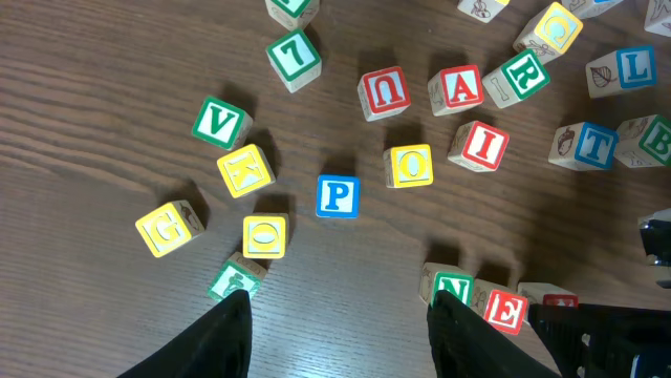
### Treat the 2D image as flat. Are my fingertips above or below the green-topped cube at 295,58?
Below.

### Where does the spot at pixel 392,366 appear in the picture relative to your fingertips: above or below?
Below.

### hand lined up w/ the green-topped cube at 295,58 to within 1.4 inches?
No.

